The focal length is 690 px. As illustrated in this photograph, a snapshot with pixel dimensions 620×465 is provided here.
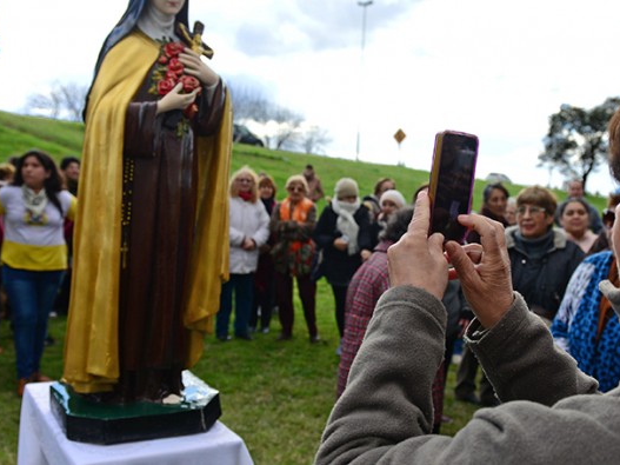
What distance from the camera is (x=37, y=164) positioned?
520 centimetres

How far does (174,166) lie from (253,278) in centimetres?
491

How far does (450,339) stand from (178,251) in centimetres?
244

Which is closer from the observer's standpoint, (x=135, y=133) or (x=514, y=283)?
(x=135, y=133)

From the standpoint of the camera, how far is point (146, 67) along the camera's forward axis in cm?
303

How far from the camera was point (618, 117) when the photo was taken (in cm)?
96

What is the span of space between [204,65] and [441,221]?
215 centimetres

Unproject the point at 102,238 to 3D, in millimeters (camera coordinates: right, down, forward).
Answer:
(-854, 25, 2937)

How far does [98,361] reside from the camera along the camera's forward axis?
2.96m

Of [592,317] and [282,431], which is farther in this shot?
[282,431]

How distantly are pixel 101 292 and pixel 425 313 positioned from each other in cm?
217

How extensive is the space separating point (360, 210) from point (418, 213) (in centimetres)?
613

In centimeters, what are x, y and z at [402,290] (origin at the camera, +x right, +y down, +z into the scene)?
(15, 9, 107)

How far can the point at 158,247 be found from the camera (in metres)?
3.04

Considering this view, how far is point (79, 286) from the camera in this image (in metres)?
3.00

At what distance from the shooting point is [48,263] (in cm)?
535

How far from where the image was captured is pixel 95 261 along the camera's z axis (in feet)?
9.83

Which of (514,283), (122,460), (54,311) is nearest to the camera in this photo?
(122,460)

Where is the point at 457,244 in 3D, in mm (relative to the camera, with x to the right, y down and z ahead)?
(260, 21, 1203)

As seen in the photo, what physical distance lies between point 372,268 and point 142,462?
5.19 feet

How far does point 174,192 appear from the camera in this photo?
3.03 metres

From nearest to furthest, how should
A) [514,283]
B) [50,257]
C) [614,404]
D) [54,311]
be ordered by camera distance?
[614,404], [514,283], [50,257], [54,311]

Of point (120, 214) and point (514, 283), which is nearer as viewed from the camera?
point (120, 214)
